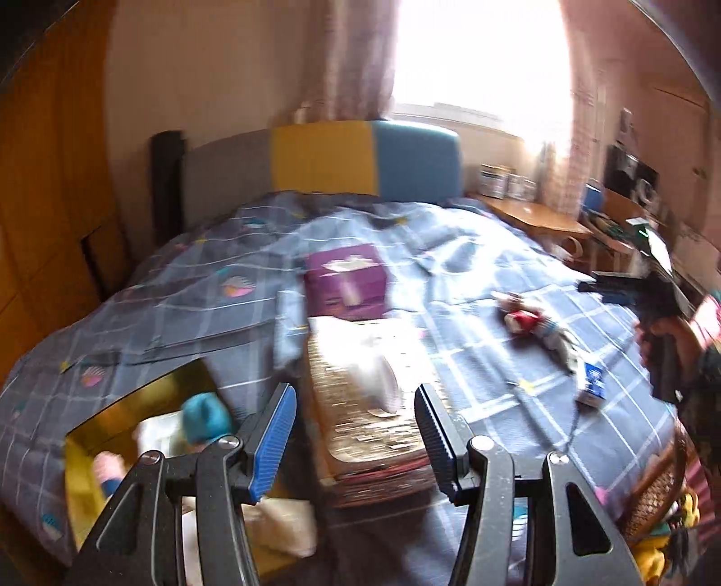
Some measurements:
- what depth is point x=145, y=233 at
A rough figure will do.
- ~110cm
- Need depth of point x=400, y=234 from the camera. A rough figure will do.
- ~77cm
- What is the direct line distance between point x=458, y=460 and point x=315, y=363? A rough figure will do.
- ~20cm
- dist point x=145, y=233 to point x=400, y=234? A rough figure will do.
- ~128cm
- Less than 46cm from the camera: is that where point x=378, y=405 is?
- yes
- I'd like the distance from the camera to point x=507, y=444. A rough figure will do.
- ~27cm
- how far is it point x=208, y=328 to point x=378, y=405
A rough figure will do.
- ~37cm
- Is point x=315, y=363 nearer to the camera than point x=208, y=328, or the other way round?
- point x=315, y=363
